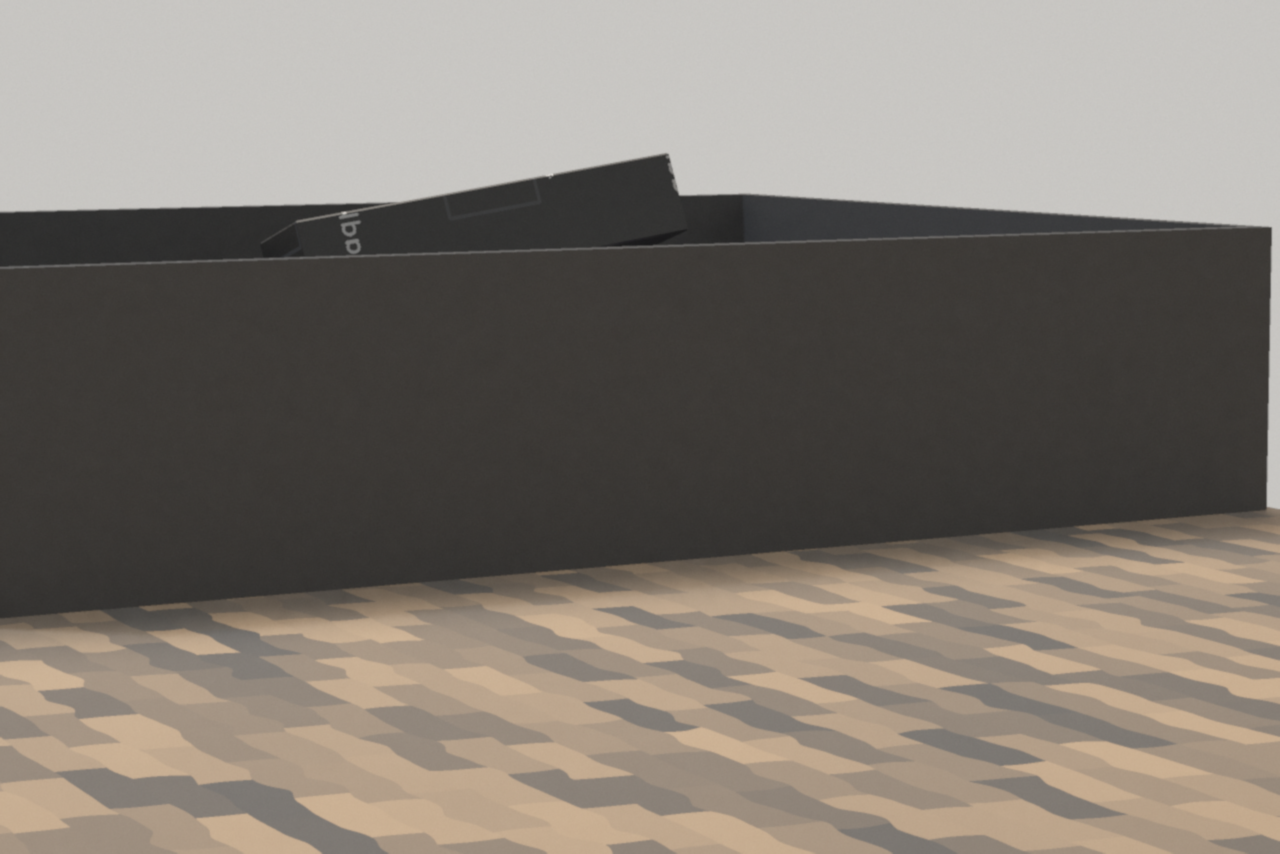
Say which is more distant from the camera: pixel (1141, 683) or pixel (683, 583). Pixel (683, 583)
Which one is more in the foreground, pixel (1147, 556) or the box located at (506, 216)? Pixel (1147, 556)
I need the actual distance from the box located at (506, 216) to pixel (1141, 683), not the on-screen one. 57 centimeters
